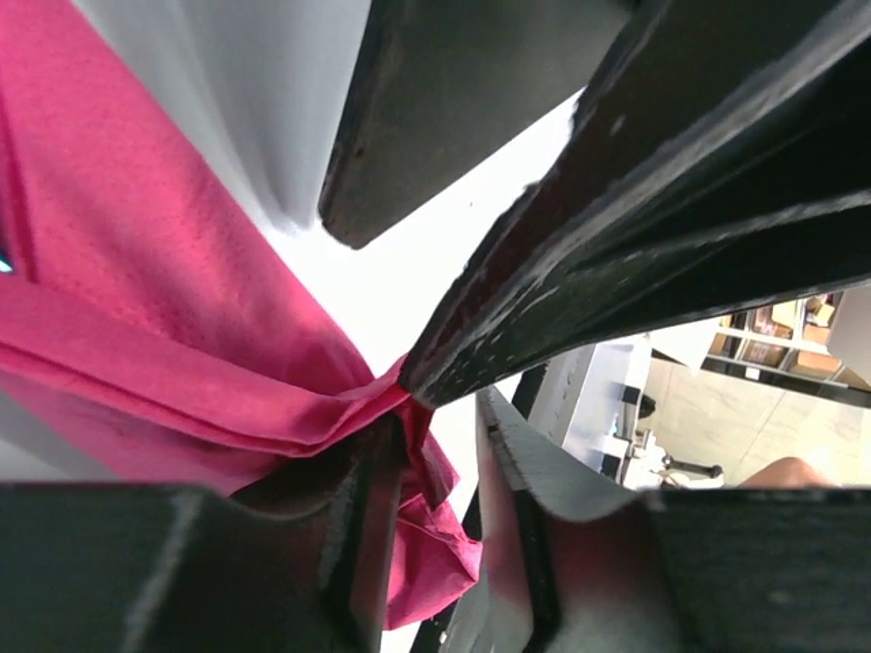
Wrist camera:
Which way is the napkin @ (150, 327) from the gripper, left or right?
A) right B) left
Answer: B) left
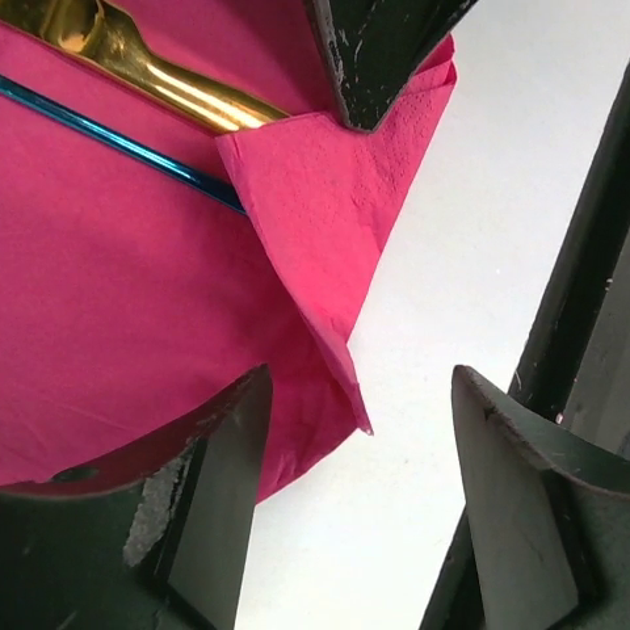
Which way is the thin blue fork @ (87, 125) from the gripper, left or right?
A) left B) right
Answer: A) left
